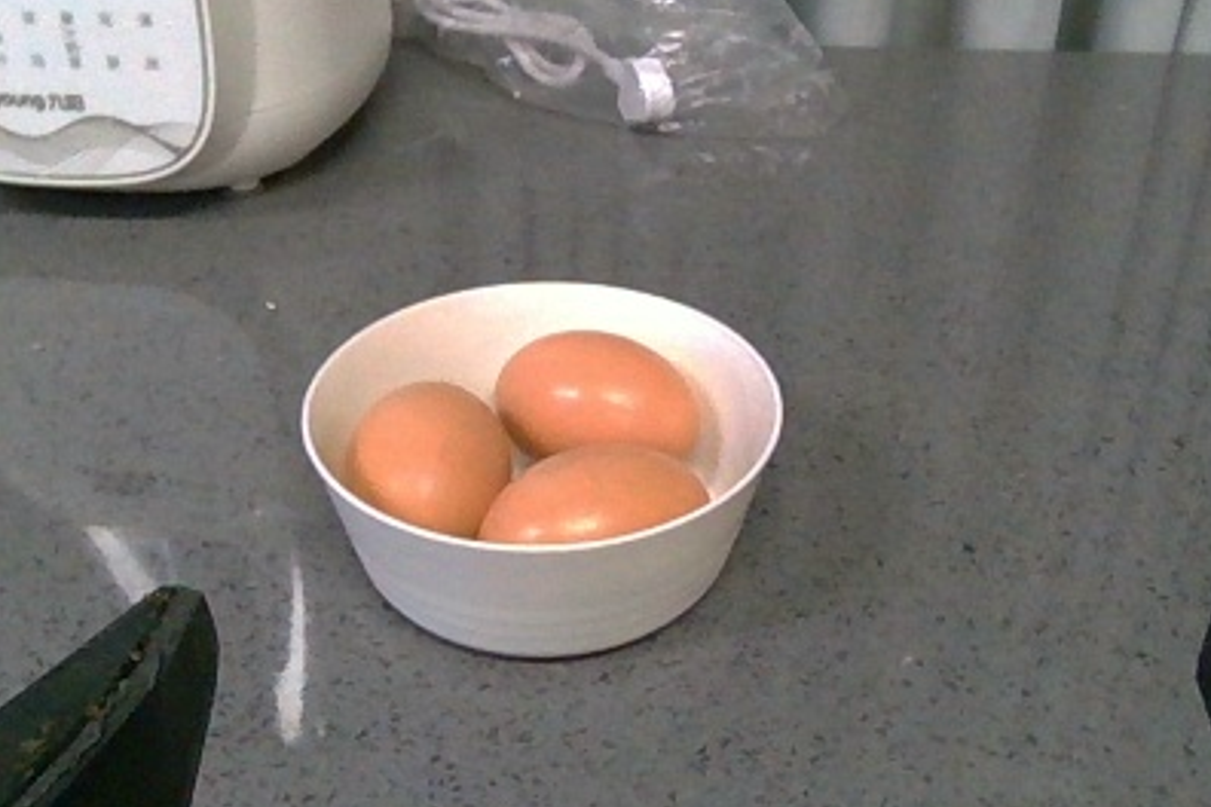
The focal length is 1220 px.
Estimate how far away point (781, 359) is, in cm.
40.9
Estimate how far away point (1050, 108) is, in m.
0.635
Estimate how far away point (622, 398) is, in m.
0.319
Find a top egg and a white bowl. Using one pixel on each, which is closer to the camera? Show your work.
Top egg: pixel (579, 386), depth ≈ 32.2 cm
White bowl: pixel (484, 594), depth ≈ 26.6 cm
Comparison: 26.6 < 32.2
Closer: white bowl
